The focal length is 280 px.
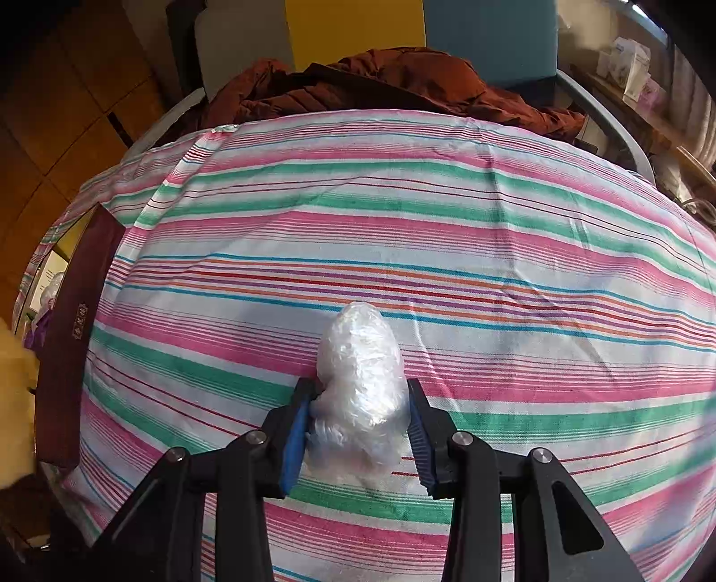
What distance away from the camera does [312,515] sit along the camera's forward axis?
107mm

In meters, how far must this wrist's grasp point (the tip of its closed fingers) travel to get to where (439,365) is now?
0.042

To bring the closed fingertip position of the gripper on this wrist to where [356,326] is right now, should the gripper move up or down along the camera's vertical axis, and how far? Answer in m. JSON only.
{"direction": "up", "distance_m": 0.031}

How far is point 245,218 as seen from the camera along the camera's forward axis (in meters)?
0.194

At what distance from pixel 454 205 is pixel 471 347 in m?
0.101

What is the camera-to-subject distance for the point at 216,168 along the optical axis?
0.237 m

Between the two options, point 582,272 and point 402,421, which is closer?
point 402,421

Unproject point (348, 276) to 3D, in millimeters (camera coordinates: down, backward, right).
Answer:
(-21, -160, -4)

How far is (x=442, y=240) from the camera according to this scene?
16.3 centimetres

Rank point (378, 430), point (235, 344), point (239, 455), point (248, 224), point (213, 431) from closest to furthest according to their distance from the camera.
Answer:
point (239, 455) → point (378, 430) → point (213, 431) → point (235, 344) → point (248, 224)

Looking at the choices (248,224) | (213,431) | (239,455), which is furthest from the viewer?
(248,224)

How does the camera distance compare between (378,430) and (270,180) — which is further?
(270,180)

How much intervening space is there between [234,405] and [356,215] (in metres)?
0.142

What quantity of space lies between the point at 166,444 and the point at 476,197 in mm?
268

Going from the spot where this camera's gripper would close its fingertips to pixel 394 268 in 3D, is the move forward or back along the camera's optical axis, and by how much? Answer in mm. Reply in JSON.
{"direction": "forward", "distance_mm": 29}

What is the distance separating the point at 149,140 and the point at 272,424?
90.9 centimetres

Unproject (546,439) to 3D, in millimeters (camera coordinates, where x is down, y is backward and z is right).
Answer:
(65, -106, 99)

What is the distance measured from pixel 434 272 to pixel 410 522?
135mm

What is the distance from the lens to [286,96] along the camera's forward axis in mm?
318

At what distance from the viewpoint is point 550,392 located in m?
0.116

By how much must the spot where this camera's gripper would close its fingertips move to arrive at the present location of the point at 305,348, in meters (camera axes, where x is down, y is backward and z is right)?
(-0.018, -0.016, -0.028)

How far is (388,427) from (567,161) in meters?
0.298

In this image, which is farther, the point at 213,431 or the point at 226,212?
the point at 226,212

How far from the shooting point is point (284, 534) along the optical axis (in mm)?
103

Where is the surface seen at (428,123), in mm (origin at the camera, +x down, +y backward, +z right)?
(-193, -224, 74)

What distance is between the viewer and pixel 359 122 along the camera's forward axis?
23.4 cm

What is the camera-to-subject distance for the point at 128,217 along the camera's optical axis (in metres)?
0.240
